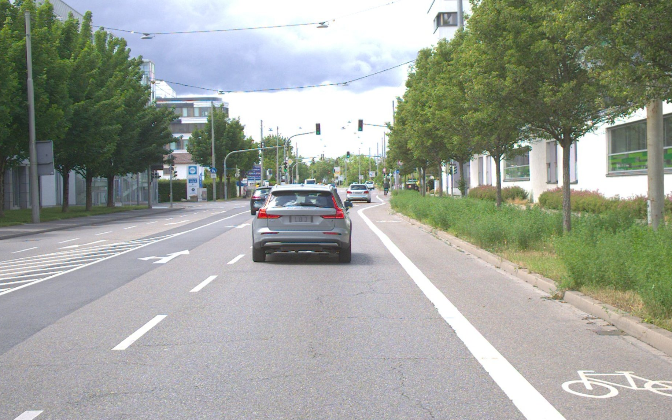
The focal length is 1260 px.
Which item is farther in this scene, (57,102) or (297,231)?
(57,102)

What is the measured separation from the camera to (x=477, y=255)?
24.9 meters

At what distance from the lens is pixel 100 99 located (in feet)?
226

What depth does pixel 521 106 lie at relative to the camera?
26244mm

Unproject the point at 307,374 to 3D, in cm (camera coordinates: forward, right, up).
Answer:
(975, -22, -126)

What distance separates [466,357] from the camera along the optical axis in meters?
10.9

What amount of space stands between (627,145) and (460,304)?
135 feet

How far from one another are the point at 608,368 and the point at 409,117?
4966cm

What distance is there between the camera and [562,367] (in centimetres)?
1021

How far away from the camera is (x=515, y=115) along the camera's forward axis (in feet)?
90.5

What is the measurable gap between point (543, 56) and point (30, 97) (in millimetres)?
35523

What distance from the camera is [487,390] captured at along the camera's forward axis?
29.7ft

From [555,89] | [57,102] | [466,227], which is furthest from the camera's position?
[57,102]

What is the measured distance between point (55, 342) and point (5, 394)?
3.15 m

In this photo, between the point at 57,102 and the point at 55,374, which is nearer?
the point at 55,374

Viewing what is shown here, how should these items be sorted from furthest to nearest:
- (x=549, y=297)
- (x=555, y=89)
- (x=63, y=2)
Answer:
(x=63, y=2) → (x=555, y=89) → (x=549, y=297)

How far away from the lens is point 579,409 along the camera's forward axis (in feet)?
27.5

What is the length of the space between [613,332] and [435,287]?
5124 millimetres

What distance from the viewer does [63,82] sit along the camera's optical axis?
61133mm

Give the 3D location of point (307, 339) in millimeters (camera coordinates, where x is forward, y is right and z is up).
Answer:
(11914, -266, -1222)

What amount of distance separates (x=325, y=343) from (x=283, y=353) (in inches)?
30.4

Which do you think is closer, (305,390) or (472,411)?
(472,411)

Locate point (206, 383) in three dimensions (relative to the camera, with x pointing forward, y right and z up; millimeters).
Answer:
(9269, -959, -1270)
